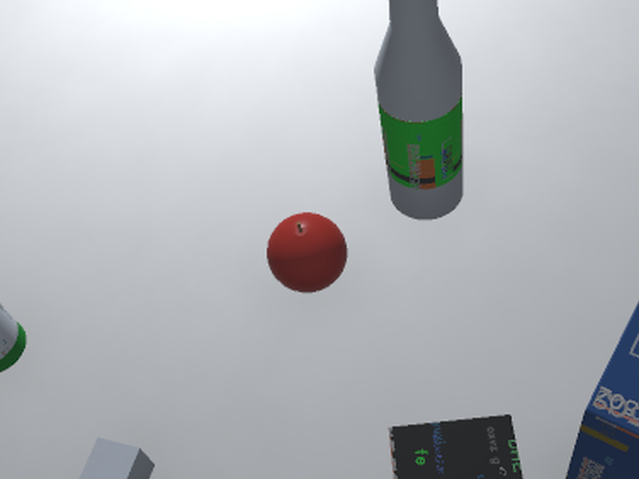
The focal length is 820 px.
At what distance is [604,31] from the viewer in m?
0.751

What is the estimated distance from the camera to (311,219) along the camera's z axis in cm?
61.1

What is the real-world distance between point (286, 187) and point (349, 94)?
0.383 feet

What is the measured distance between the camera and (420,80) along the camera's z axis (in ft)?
1.779

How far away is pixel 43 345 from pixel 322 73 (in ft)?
1.145

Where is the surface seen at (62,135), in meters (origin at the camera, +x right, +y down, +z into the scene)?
(-0.243, -0.099, 0.781)

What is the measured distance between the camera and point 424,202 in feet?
2.111

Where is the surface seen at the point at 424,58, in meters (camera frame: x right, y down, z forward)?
(0.068, -0.117, 0.534)

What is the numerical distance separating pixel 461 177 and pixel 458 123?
0.068 m

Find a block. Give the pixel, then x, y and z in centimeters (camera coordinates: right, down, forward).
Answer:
(116, 473), at (-13.4, 15.5, 54.3)

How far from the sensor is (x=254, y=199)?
0.701 m

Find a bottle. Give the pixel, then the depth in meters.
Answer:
[418,89], 0.546 meters

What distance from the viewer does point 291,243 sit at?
1.969 feet

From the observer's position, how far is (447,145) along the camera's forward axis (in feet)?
1.955

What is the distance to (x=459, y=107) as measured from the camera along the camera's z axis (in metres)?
0.581
